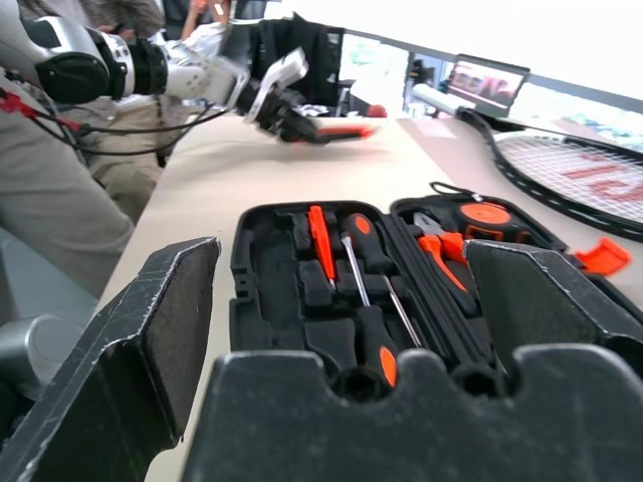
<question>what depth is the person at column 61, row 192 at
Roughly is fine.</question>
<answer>70 cm</answer>
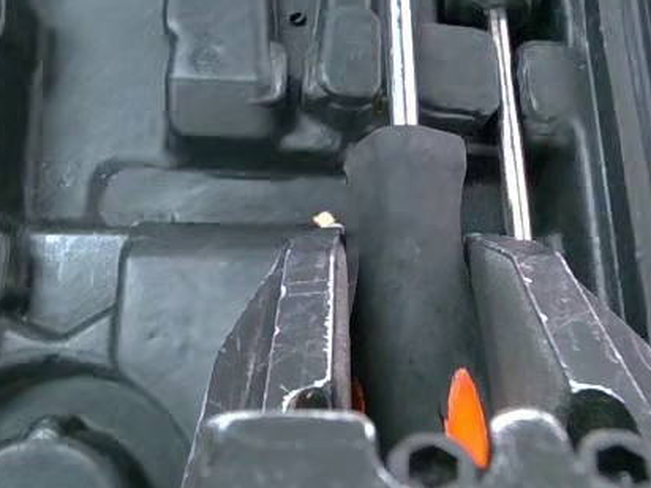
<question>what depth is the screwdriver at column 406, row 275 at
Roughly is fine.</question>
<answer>9 cm</answer>
